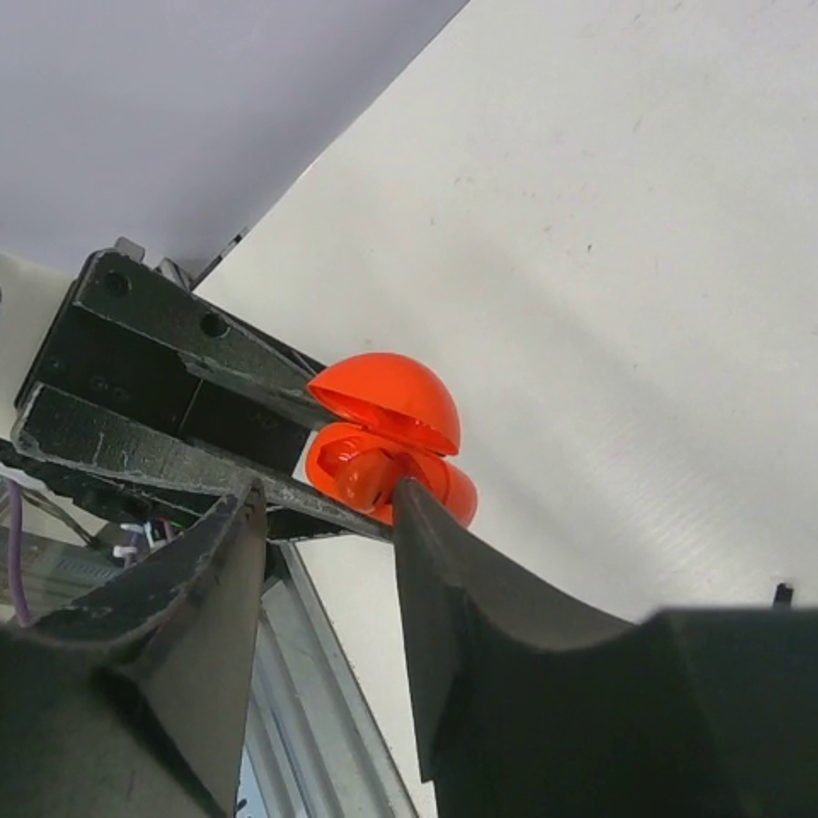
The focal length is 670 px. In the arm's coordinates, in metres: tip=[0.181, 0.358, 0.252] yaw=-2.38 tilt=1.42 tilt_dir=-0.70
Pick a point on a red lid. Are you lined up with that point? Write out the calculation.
Red lid: at (389, 392)
Where the gripper would land if it went straight down: (621, 641)
Offset right in the picture ~ 0.013 m (measured parallel to the ground, though from here the point appears left of the landing spot)
Offset up in the picture ~ 0.024 m
Picture right, in the arm's axes = (cos(yaw), sin(yaw)) = (cos(-2.38), sin(-2.38)) = (-0.724, -0.690)
Picture up, in the arm's axes = (-sin(yaw), cos(yaw)) = (0.690, -0.724)
Move = offset right * picture right + offset up * picture up = 0.013 * (-0.724, -0.690) + 0.024 * (0.690, -0.724) = (0.007, -0.026) m
Goal = tip + move = (0.181, 0.358) + (0.007, -0.026) = (0.188, 0.332) m
Length of the move = sqrt(0.007**2 + (-0.026)**2) = 0.027 m
Lined up (within 0.02 m)? 0.027 >= 0.02, so no
